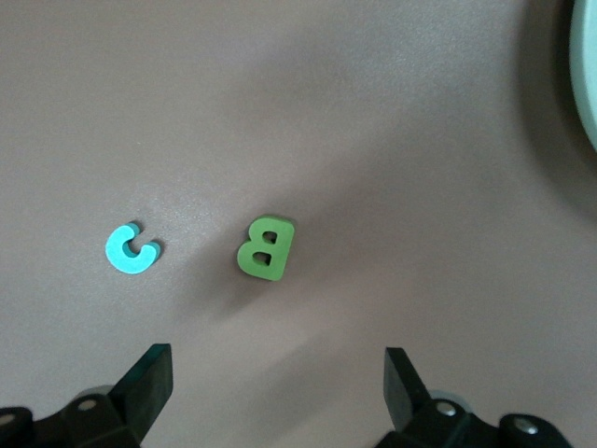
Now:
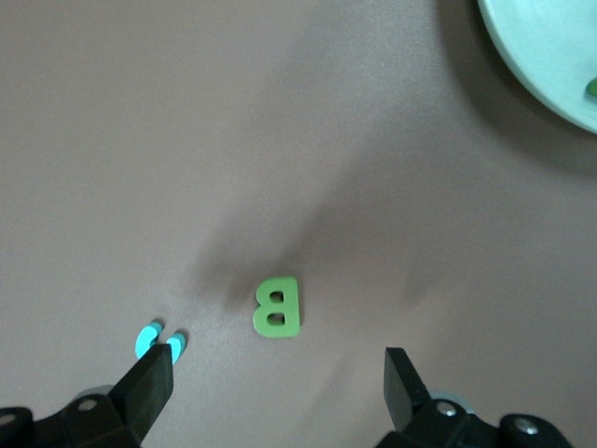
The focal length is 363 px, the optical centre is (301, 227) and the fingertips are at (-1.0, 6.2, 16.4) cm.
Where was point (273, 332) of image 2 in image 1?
[255, 271]
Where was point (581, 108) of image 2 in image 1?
out of view
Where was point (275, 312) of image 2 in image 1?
[263, 251]
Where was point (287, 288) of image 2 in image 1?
[283, 232]
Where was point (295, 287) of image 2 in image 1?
[291, 234]
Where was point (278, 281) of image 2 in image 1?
[276, 222]
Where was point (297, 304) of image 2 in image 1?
[288, 250]
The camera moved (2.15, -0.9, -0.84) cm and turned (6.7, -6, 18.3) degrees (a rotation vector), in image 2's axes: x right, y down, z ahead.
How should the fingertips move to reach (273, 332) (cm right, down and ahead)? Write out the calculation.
Same point in image 1: (255, 271)
Lens distortion: small
With the camera's turn undone = (255, 271) rotated by (-6.7, 6, -18.3) degrees = (315, 320)
Disparity in x = 315 - 273 = 42 px
Pixels from centre = 315 - 301 = 14 px
Depth = (focal length * move right - pixels from centre * move ahead) / disparity = (363 * 2.15 - 14 * (-0.84)) / 42 = (780.45 - (-11.76)) / 42 = 792.21 / 42 = 18.9 cm
Right of the camera = (x - centre x) * depth / focal length = (273 - 301) * 18.9 / 363 = -1.5 cm
Down from the camera = (y - centre y) * depth / focal length = (332 - 227) * 18.9 / 363 = 5.5 cm
Offset = (right, down, depth) - fingertips = (-1.5, 5.5, 18.9) - (-1.0, 6.2, 16.4) = (-0.5, -0.7, 2.5) cm
If I closed now, would that point be between the fingertips? no
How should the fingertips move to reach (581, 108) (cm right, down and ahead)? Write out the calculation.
Same point in image 1: out of view, so can't triangulate
Depth by eye ≈ 17.7 cm
Right of the camera ≈ 13.8 cm
Down from the camera ≈ -5.9 cm
Offset = (right, down, depth) - fingertips = (13.8, -5.9, 17.7) - (-1.0, 6.2, 16.4) = (14.8, -12.1, 1.3) cm
If I closed now, would that point be between the fingertips? no
